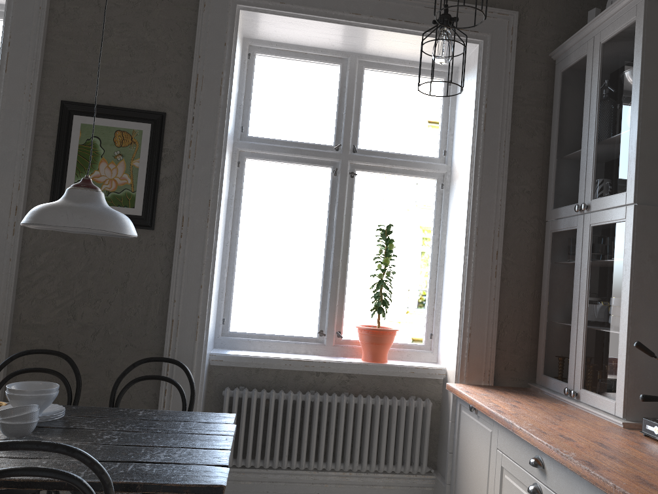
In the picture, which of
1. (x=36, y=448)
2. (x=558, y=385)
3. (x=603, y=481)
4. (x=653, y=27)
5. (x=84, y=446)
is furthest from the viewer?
(x=558, y=385)

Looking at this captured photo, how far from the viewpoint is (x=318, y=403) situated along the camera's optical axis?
10.5ft

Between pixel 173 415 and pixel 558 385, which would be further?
pixel 558 385

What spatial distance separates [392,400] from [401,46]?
2059 millimetres

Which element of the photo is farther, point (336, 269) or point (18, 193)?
point (336, 269)

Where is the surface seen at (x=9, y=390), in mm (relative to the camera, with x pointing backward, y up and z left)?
(-2191, -531, 1176)

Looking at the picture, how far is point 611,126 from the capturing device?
104 inches

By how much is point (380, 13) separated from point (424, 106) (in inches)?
168

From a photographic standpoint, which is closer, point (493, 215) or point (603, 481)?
point (603, 481)

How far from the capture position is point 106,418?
93.6 inches

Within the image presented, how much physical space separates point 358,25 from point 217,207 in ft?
4.17

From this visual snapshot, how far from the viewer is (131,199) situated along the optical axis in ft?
9.97

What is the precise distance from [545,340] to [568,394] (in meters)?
0.40

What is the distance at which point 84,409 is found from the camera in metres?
2.49

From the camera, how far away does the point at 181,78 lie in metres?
3.10

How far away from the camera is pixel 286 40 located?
11.5 feet

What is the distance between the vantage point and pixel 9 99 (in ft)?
9.79

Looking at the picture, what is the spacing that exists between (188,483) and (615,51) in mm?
2568

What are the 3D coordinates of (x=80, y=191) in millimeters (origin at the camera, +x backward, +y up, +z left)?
(-2056, 193, 862)

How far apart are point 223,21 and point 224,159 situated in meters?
0.73

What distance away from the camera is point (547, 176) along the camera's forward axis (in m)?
3.27

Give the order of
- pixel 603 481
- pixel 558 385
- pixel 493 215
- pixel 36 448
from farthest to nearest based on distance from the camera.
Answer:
pixel 493 215
pixel 558 385
pixel 603 481
pixel 36 448

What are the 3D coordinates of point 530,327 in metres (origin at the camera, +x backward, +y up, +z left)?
(-3.22, -0.45, -1.13)
